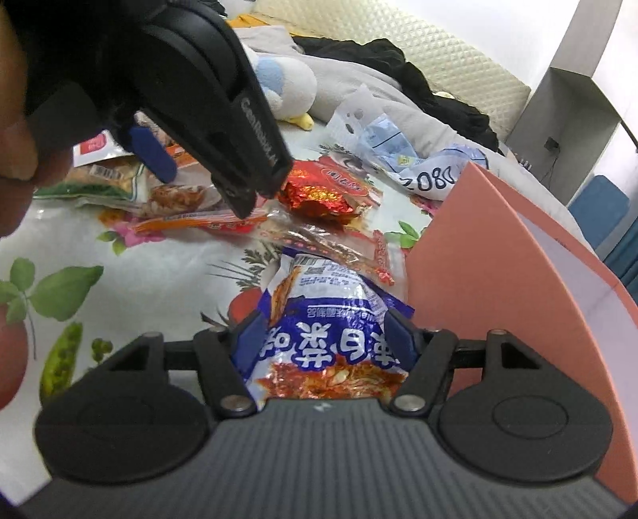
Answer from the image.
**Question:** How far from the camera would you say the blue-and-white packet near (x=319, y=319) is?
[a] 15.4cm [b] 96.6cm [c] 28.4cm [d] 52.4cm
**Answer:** [a]

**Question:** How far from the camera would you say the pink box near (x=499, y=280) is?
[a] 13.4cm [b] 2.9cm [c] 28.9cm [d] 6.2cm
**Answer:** [a]

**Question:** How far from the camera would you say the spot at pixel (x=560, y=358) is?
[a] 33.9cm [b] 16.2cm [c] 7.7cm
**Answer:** [c]

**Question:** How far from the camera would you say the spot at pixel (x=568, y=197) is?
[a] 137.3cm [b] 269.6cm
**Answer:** [a]

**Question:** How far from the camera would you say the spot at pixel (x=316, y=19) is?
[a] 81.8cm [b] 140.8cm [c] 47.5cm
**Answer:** [b]

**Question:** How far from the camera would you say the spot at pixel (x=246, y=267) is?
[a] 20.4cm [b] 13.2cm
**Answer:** [a]

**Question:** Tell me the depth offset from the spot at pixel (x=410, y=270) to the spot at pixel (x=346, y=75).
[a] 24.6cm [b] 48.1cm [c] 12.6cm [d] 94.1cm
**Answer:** [a]

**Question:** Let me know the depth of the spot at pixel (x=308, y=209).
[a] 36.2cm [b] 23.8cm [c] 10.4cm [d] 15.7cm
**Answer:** [b]

